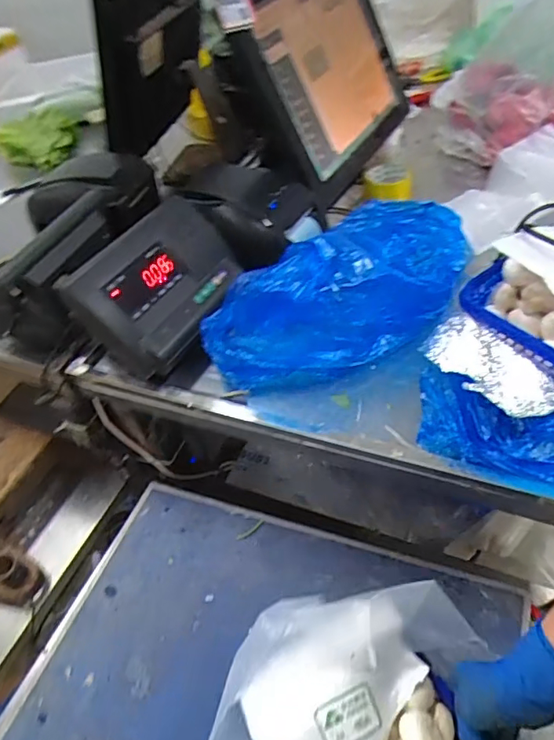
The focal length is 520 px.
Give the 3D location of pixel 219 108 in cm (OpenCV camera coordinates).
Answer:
(-13.9, -63.2, 125.5)

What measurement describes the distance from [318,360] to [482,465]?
0.238 metres

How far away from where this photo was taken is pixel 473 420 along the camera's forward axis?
0.584 metres

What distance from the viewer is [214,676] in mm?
677

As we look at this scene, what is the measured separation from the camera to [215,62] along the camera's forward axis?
1368mm

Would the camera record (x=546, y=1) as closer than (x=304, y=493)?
Yes

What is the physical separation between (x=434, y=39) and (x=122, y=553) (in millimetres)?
1446

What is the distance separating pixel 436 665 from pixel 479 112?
955mm

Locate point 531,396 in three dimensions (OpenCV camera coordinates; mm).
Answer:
(251, 26, 512)

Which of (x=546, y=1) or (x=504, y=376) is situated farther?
(x=546, y=1)

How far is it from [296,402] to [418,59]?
1.184 metres

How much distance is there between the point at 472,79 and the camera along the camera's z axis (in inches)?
40.20

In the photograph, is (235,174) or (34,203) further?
(34,203)

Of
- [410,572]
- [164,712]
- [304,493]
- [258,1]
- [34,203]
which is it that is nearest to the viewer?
[164,712]

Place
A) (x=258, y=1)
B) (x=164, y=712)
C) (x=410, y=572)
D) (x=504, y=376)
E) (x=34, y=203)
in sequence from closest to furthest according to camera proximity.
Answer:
(x=504, y=376)
(x=164, y=712)
(x=410, y=572)
(x=258, y=1)
(x=34, y=203)

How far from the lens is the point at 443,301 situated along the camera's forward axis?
0.721 metres

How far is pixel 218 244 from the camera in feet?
2.691

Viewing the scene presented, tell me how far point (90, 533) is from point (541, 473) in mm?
802

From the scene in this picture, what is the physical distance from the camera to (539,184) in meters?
0.920

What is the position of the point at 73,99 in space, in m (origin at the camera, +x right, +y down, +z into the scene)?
(-0.565, -0.750, 1.442)

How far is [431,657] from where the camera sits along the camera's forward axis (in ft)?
1.699

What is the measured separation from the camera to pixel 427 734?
46.8 cm

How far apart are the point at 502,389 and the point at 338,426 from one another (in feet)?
0.681
